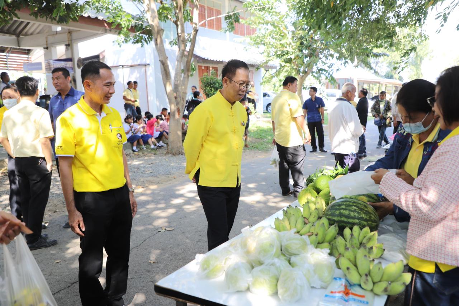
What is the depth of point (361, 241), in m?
2.260
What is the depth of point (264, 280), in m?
1.903
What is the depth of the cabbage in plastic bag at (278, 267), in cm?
199.9
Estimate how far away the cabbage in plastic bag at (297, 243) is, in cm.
211.7
